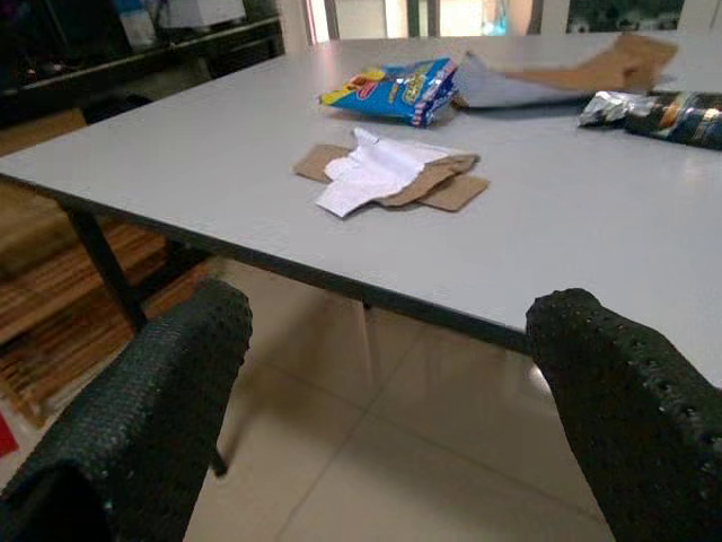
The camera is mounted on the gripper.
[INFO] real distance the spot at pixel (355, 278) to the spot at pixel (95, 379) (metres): 0.20
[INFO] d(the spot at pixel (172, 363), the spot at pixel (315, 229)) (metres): 0.25
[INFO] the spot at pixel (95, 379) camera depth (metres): 0.07
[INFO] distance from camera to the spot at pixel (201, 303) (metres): 0.09
